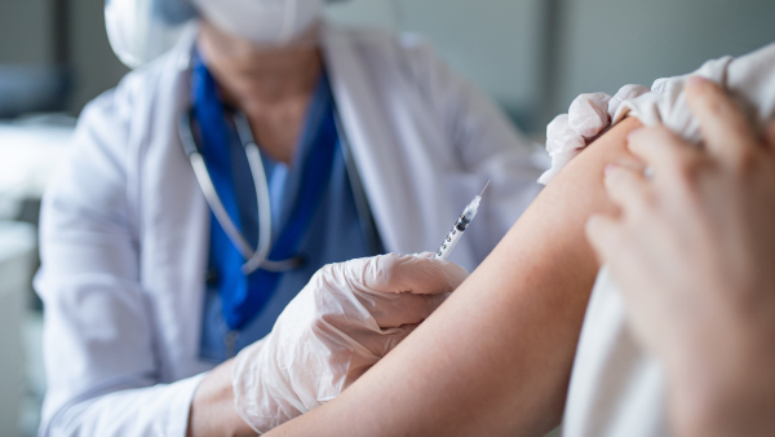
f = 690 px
<question>would the stethoscope be more than 0.09 m across</question>
<answer>yes</answer>
<question>What is the distance between the camera and the stethoscope, in m? Round it.</question>
<answer>0.67 m</answer>
<question>Work out how far the blue lanyard is from the camera's viewpoint. Measure in m. Round it.</question>
<answer>0.66 m</answer>
<question>distance from camera to the syringe seen at (x=460, y=226), in m? Round it.</question>
<answer>0.47 m</answer>
